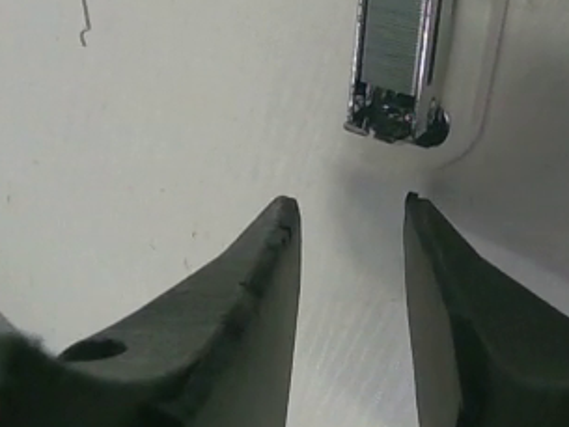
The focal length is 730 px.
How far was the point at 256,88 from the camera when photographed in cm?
17.4

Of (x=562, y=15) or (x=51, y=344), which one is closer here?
(x=562, y=15)

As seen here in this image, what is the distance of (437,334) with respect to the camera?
0.301 feet

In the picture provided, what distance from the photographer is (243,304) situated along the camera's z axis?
0.304 ft

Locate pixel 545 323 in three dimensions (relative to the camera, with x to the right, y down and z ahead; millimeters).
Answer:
(30, 13, 83)

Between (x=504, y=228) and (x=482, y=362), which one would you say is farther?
(x=504, y=228)

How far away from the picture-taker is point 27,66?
22.7cm

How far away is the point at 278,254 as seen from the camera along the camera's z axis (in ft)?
0.368

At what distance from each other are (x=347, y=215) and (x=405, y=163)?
0.020 m

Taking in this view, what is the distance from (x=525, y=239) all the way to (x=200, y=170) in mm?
87

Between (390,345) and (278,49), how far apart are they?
0.073 meters

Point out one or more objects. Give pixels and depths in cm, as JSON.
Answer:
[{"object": "table", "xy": [83, 8], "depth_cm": 20.5}]

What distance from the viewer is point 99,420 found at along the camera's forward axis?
1.82 inches

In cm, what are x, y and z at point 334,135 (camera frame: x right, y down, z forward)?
(1.2, -1.8, 16.3)

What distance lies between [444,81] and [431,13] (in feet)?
0.050

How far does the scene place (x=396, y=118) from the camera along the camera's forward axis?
132 mm

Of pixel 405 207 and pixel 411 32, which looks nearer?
pixel 411 32

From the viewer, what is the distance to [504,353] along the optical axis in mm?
73
